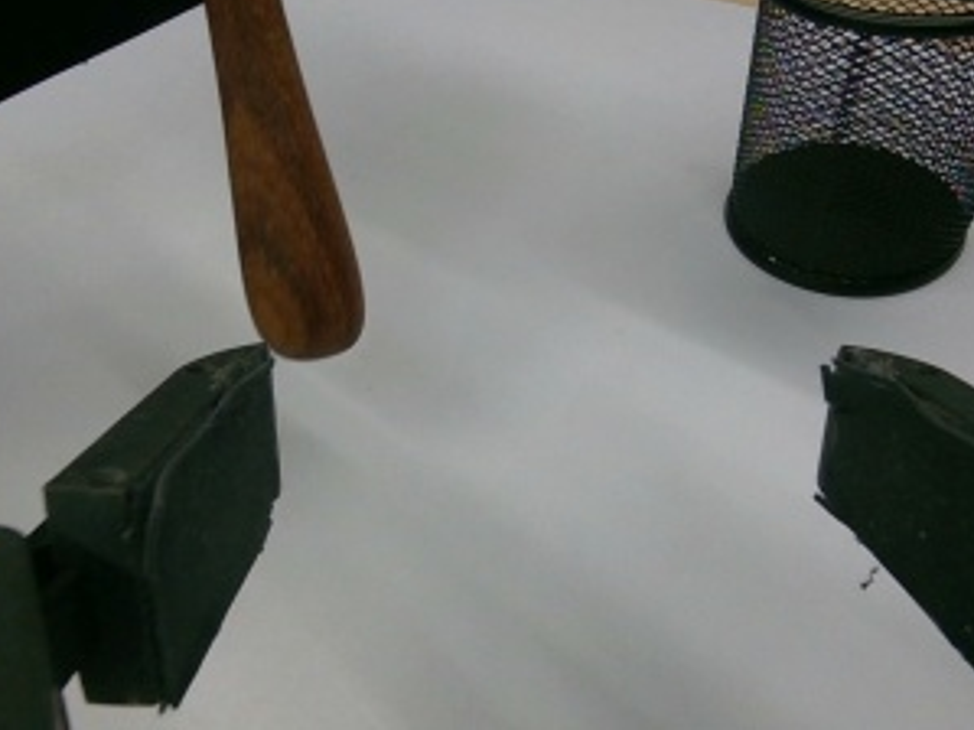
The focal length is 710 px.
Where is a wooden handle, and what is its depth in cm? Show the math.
Pixel: (304, 291)
Edges: (229, 157), (318, 139)
Apparent size = sqrt((318 - 229)^2 + (157 - 139)^2) = 91 px
Physical size ≈ 2.2 cm
Distance from the camera = focal length * physical size / apparent size = 710 * 2.2 / 91 = 17.2 cm
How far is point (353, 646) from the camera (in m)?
0.18
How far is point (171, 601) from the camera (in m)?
0.07
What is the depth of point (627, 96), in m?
0.34
